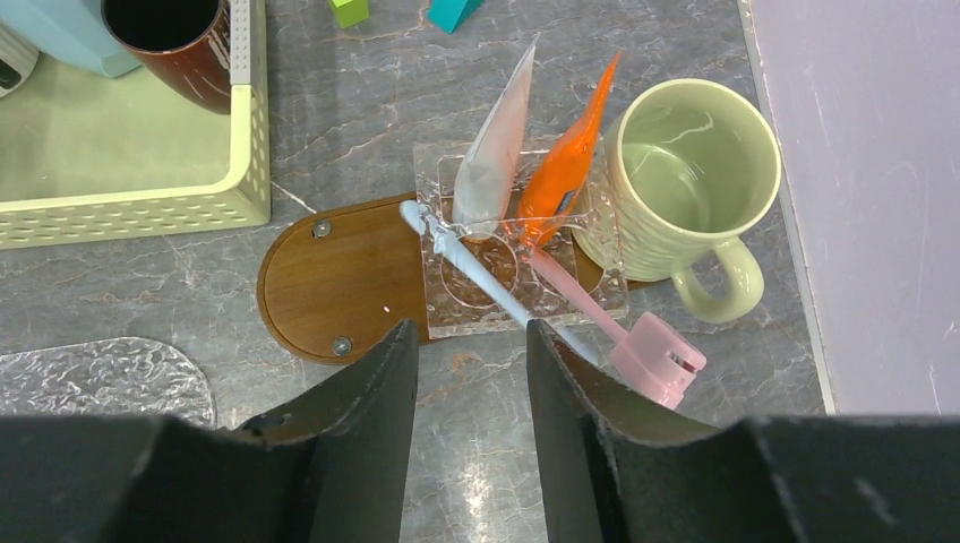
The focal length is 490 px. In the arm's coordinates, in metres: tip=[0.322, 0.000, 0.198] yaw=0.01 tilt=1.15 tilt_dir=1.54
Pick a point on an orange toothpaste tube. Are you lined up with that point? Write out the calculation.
Orange toothpaste tube: at (551, 192)
Going straight down, the gripper lands at: (452, 368)
Error right in the picture ~ 0.043 m
Error up in the picture ~ 0.075 m
Picture right, in the arm's axes = (cos(yaw), sin(yaw)) = (cos(0.01), sin(0.01)) = (1.000, 0.010)
Picture up, in the arm's axes = (-sin(yaw), cos(yaw)) = (-0.010, 1.000)
Move = error right * picture right + error up * picture up = 0.043 * (1.000, 0.010) + 0.075 * (-0.010, 1.000) = (0.042, 0.075) m
New position = tip + move = (0.322, 0.000) + (0.042, 0.075) = (0.364, 0.075) m
Length of the move = sqrt(0.042**2 + 0.075**2) = 0.086 m
Lined up (within 0.02 m)? 0.086 >= 0.02, so no
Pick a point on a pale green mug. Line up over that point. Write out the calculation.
Pale green mug: at (691, 152)
Going straight down, the gripper lands at: (452, 368)
Error right in the picture ~ 0.154 m
Error up in the picture ~ 0.137 m
Picture right, in the arm's axes = (cos(yaw), sin(yaw)) = (cos(0.01), sin(0.01)) = (1.000, 0.010)
Picture up, in the arm's axes = (-sin(yaw), cos(yaw)) = (-0.010, 1.000)
Move = error right * picture right + error up * picture up = 0.154 * (1.000, 0.010) + 0.137 * (-0.010, 1.000) = (0.153, 0.139) m
New position = tip + move = (0.322, 0.000) + (0.153, 0.139) = (0.475, 0.139) m
Length of the move = sqrt(0.153**2 + 0.139**2) = 0.207 m
Lined up to begin with (within 0.02 m)? 0.207 >= 0.02, so no
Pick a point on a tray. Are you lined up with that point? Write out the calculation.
Tray: at (128, 164)
Going straight down, the gripper lands at: (452, 368)
Error right in the picture ~ -0.230 m
Error up in the picture ~ 0.140 m
Picture right, in the arm's axes = (cos(yaw), sin(yaw)) = (cos(0.01), sin(0.01)) = (1.000, 0.010)
Picture up, in the arm's axes = (-sin(yaw), cos(yaw)) = (-0.010, 1.000)
Move = error right * picture right + error up * picture up = -0.230 * (1.000, 0.010) + 0.140 * (-0.010, 1.000) = (-0.231, 0.138) m
New position = tip + move = (0.322, 0.000) + (-0.231, 0.138) = (0.091, 0.138) m
Length of the move = sqrt((-0.231)**2 + 0.138**2) = 0.269 m
Lined up (within 0.02 m)? 0.269 >= 0.02, so no
